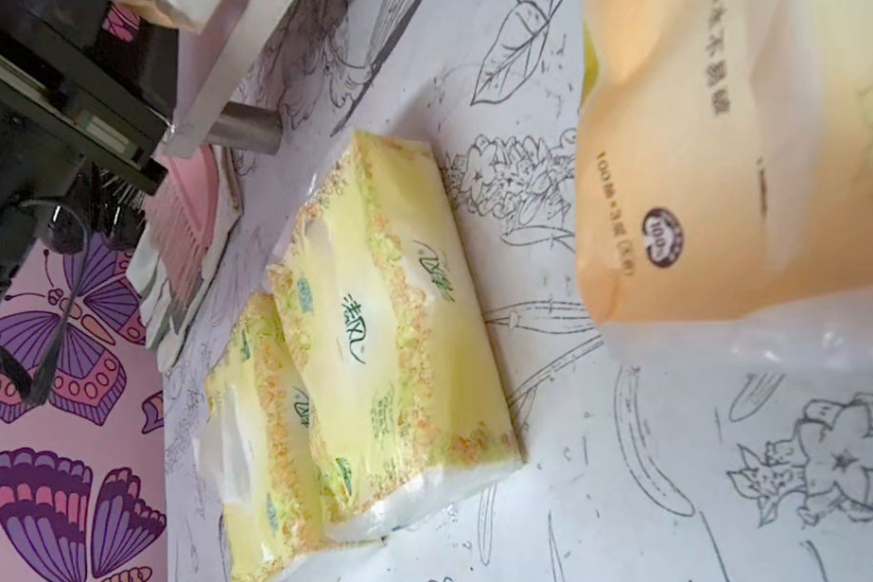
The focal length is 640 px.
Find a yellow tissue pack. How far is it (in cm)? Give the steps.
Pixel: (372, 283)
Edge pixels: (334, 167), (430, 512)
Size in the image = √((430 − 334)² + (512 − 167)²) = 358 px
Physical size ≈ 13.1 cm
Depth = focal length × physical size / size in the image = 640 × 13.1 / 358 = 23.4 cm
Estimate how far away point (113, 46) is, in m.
0.241
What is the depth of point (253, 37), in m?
0.276
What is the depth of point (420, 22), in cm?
27.0
